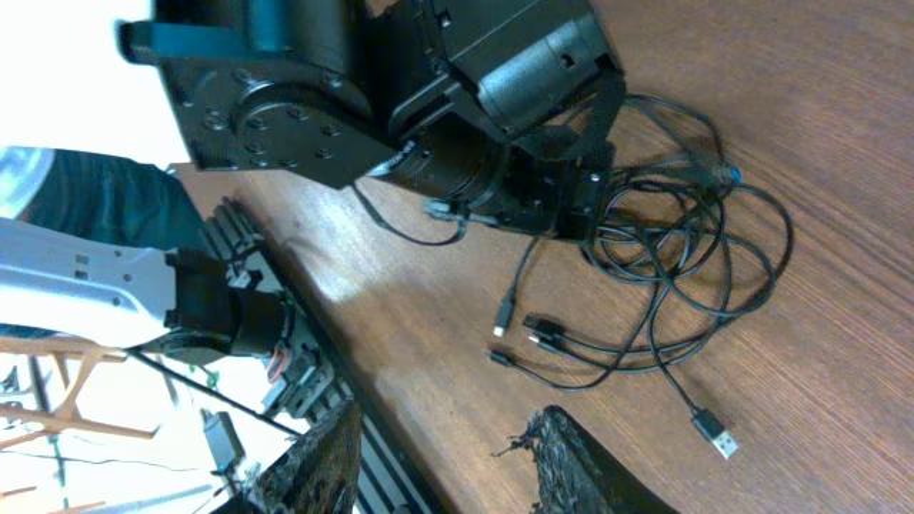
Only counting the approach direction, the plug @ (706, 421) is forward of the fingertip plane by 6.3 inches.
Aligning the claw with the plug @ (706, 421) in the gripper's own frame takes 6.5 inches to the right and 6.1 inches down.
